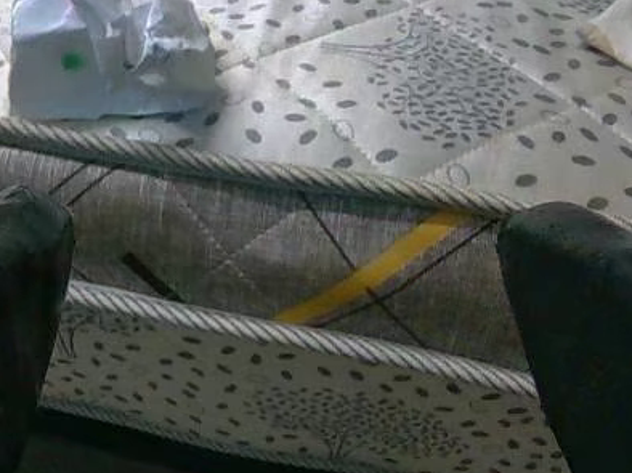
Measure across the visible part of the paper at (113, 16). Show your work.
Physical size ≈ 7.2 cm
Endpoints: (13, 16), (196, 16)
Apparent size = 196 − 13 = 183 px
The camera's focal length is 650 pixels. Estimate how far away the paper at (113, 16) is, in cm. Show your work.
Depth = focal length × physical size ÷ apparent size = 650 × 7.2 ÷ 183 = 25.6 cm
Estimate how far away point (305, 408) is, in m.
0.324
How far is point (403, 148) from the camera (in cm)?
26.7
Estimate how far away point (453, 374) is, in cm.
26.6
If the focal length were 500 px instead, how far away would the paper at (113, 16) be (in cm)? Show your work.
Depth = focal length × physical size ÷ apparent size = 500 × 7.2 ÷ 183 = 19.7 cm
